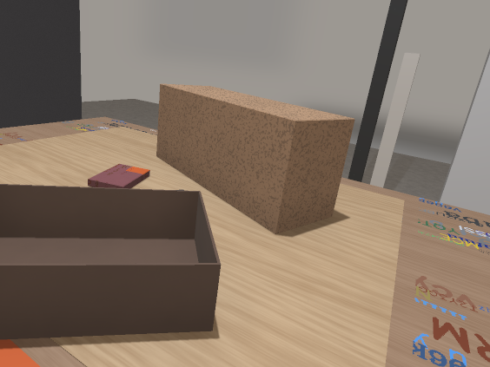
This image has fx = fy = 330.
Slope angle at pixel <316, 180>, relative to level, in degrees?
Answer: 90
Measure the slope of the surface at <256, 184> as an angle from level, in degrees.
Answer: 90
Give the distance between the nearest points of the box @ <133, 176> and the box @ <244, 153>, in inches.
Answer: 2
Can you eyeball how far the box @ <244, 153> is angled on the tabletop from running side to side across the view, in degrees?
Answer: 50
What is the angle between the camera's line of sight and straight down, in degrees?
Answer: 70
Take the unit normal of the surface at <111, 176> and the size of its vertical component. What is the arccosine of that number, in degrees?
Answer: 0
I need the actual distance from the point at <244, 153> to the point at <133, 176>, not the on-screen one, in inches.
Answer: 6
